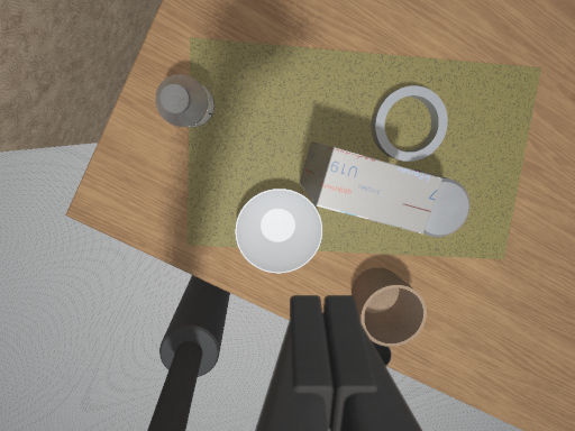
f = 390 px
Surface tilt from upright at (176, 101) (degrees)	90°
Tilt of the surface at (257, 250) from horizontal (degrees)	47°
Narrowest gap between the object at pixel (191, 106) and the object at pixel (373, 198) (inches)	6 in
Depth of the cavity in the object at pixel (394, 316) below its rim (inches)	3 in
